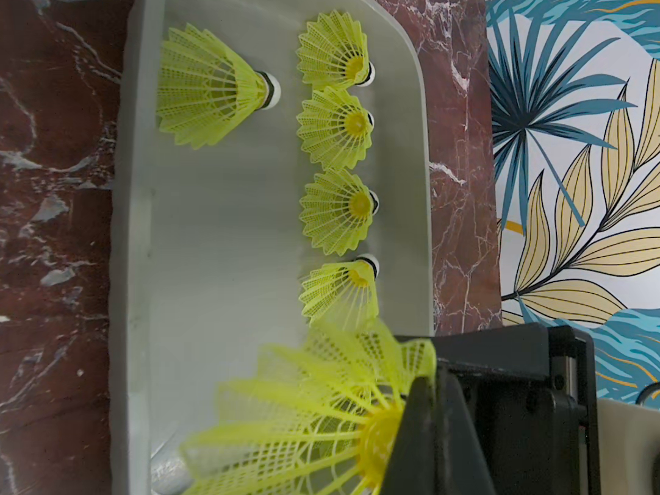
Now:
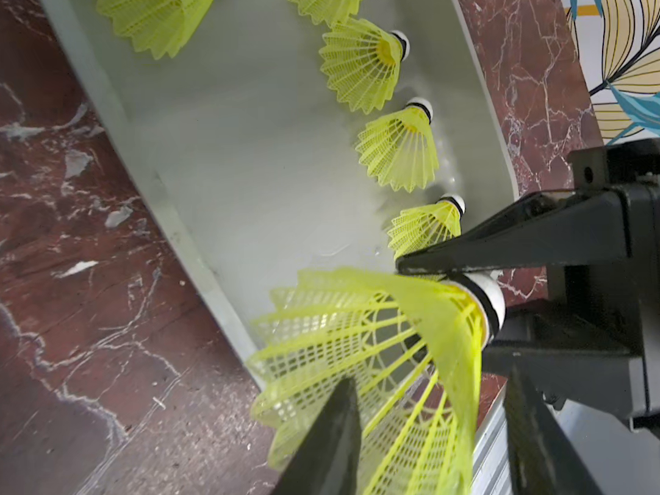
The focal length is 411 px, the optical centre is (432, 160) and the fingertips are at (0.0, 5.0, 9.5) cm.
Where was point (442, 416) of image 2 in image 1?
out of view
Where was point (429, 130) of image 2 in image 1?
[373, 286]
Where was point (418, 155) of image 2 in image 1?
[355, 307]
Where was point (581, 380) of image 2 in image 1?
out of view
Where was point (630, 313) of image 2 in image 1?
out of view
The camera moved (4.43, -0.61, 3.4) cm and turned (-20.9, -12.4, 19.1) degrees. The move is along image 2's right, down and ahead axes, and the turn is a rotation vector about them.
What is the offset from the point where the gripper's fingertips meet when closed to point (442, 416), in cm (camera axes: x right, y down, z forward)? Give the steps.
Same point in image 1: out of view, so can't triangulate
Depth by eye: about 12.4 cm
Right of the camera: about 0.3 cm
Down from the camera: about 7.3 cm
Offset = (right, down, depth) - fingertips = (0.3, 7.3, 12.4) - (0.0, 5.0, 9.5) = (0.3, 2.3, 2.9) cm
Between the fingers? no
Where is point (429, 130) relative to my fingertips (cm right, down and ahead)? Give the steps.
Same point in image 1: (373, 286)
Lens distortion: small
With the camera's turn undone = (373, 286) rotated by (20.9, 12.4, -19.1) degrees = (480, 132)
Disparity in x = 480 - 429 = 51 px
Pixels from centre = 480 - 432 = 48 px
Depth = (focal length * move right - pixels from centre * move ahead) / disparity = (411 * 4.43 - 48 * 3.4) / 51 = (1820.73 - 163.2) / 51 = 1657.53 / 51 = 32.5 cm
Right of the camera: about -0.3 cm
Down from the camera: about -2.2 cm
Offset = (right, down, depth) - fingertips = (-0.3, -2.2, 32.5) - (0.0, 5.0, 9.5) = (-0.3, -7.2, 23.0) cm
Between the fingers? no
